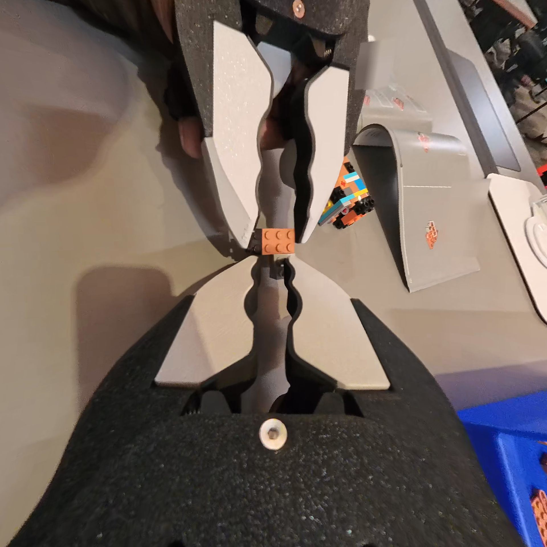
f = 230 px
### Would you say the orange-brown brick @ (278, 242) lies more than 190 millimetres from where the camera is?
No.

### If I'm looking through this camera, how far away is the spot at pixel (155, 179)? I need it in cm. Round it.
Approx. 16 centimetres.

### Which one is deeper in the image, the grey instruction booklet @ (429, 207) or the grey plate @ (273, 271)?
The grey instruction booklet.

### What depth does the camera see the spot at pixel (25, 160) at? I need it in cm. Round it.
Approx. 13 centimetres.

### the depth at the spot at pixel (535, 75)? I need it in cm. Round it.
Approx. 259 centimetres.

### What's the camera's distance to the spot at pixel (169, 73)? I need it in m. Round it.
Approx. 0.12 metres.

